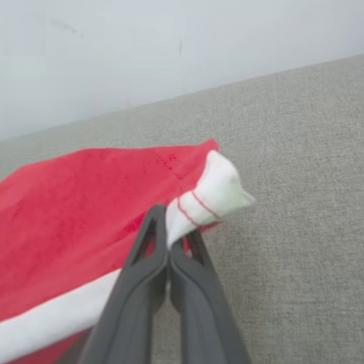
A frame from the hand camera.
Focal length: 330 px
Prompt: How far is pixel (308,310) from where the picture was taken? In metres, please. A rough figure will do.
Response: Roughly 0.14 m from the viewpoint.

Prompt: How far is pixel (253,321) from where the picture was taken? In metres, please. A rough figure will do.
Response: Roughly 0.15 m from the viewpoint.

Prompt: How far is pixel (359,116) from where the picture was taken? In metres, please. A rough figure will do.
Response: Roughly 0.23 m from the viewpoint.

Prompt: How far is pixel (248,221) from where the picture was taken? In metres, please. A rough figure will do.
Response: Roughly 0.19 m from the viewpoint.

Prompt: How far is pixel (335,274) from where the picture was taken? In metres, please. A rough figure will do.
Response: Roughly 0.15 m from the viewpoint.

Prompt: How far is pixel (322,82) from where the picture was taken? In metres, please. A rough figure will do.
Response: Roughly 0.28 m from the viewpoint.

